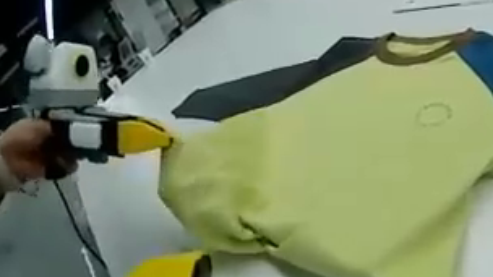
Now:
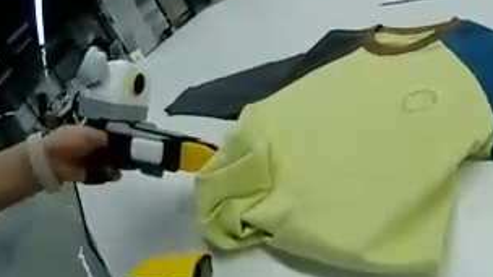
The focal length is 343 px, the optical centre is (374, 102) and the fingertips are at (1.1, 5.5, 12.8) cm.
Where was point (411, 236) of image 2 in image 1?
[421, 255]
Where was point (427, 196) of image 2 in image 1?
[439, 215]
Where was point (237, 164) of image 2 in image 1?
[241, 171]
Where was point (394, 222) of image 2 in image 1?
[404, 240]
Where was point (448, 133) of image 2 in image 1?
[462, 150]
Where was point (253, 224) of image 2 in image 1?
[257, 229]
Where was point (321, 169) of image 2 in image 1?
[330, 181]
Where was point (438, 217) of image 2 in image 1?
[450, 238]
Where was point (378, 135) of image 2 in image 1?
[390, 148]
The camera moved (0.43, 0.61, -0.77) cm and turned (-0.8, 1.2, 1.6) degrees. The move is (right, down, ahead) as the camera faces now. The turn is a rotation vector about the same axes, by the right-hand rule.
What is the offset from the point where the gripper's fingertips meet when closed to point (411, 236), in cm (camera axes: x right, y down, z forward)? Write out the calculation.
Same point in image 1: (421, 255)
Lens distortion: too large to triangulate
Depth by eye ≈ 19.0 cm
Right of the camera ≈ 2.2 cm
Down from the camera ≈ 7.9 cm
Offset = (right, down, depth) − fingertips = (2.2, 7.9, 19.0) − (1.1, 5.5, 12.8) = (1.1, 2.4, 6.2) cm
Between the fingers? no
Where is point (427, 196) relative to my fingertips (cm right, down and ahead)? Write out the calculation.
Same point in image 1: (439, 215)
Lens distortion: too large to triangulate
Depth by eye ≈ 20.7 cm
Right of the camera ≈ 3.3 cm
Down from the camera ≈ 5.9 cm
Offset = (right, down, depth) − fingertips = (3.3, 5.9, 20.7) − (1.1, 5.5, 12.8) = (2.2, 0.4, 7.9) cm
Between the fingers? no
